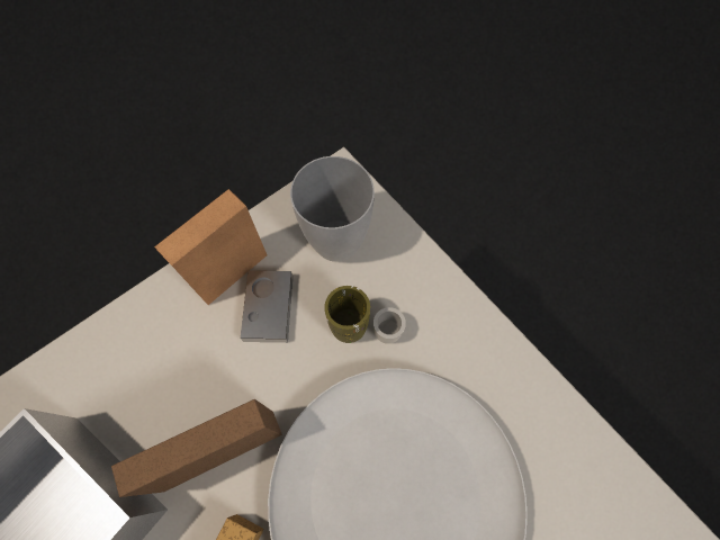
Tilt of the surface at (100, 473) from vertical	0 deg
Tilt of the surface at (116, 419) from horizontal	0 deg
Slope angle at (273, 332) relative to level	1 deg
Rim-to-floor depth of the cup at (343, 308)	7 centimeters
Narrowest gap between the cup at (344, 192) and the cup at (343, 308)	5 centimeters
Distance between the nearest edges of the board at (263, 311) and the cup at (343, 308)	5 centimeters
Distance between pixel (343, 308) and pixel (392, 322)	6 centimeters
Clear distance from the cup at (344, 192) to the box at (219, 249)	5 centimeters
